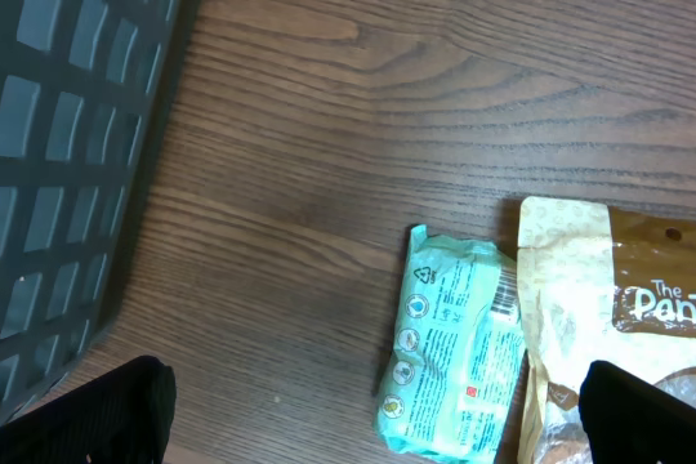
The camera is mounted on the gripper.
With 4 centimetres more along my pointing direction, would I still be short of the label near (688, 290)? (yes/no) yes
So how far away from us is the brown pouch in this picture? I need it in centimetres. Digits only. 19.7
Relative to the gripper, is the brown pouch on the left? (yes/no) no
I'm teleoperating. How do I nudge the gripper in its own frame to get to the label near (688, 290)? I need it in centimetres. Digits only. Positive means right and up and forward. [15.1, -3.9, 9.4]
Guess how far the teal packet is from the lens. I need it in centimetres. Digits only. 22.6
